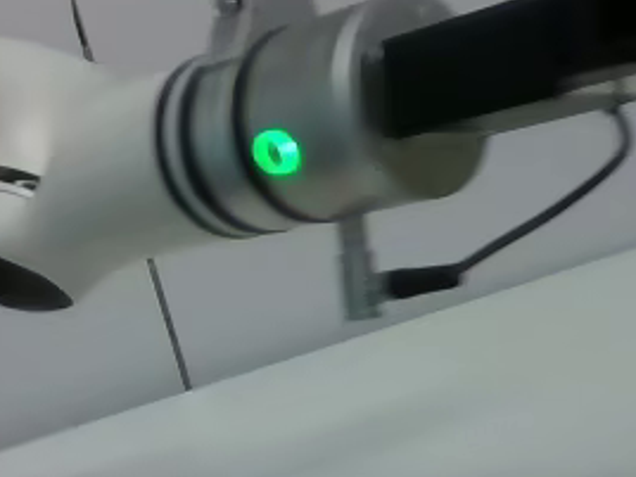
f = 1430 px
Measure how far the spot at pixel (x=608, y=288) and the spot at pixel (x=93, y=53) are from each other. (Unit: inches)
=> approx 13 inches
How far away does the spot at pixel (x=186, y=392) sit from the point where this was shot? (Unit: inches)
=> About 34 inches.
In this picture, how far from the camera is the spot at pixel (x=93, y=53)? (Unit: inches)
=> 33 inches, roughly.
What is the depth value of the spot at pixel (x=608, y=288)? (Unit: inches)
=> Approximately 34 inches.
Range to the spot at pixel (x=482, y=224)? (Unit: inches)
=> It's about 36 inches away.
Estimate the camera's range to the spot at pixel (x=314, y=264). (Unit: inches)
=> Its depth is about 35 inches.
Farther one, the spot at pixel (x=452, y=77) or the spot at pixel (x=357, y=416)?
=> The spot at pixel (x=357, y=416) is further.
